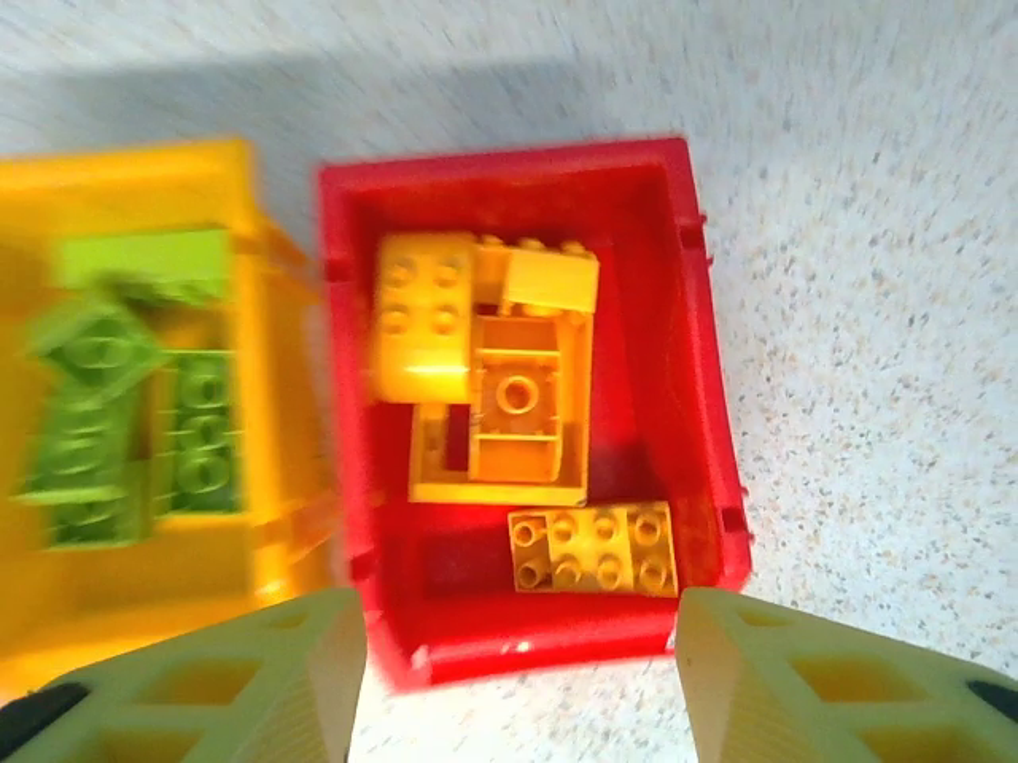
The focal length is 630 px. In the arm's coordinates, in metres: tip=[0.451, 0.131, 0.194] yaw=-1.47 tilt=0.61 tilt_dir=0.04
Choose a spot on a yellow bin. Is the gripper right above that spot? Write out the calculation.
Yellow bin: at (279, 414)
Where the gripper would land: (501, 531)
Gap right in the picture ~ -0.070 m
Gap up in the picture ~ 0.041 m
Picture right, in the arm's axes = (cos(yaw), sin(yaw)) = (cos(-1.47), sin(-1.47)) = (0.101, -0.995)
Picture up, in the arm's axes = (-sin(yaw), cos(yaw)) = (0.995, 0.101)
Move = gap right * picture right + gap up * picture up = -0.070 * (0.101, -0.995) + 0.041 * (0.995, 0.101) = (0.034, 0.074) m
New position = tip + move = (0.451, 0.131) + (0.034, 0.074) = (0.485, 0.205) m
Distance to move = sqrt(0.034**2 + 0.074**2) = 0.081 m
Lined up (within 0.02 m)? 0.081 >= 0.02, so no
